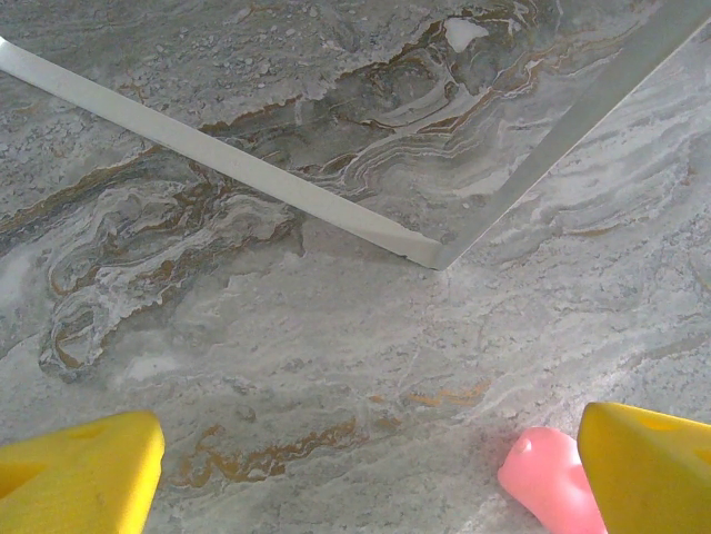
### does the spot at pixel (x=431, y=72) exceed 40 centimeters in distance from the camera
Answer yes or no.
No

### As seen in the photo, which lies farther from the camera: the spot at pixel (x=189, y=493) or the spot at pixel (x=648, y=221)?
The spot at pixel (x=648, y=221)

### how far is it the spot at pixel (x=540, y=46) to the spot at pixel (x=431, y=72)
~6.0 centimeters

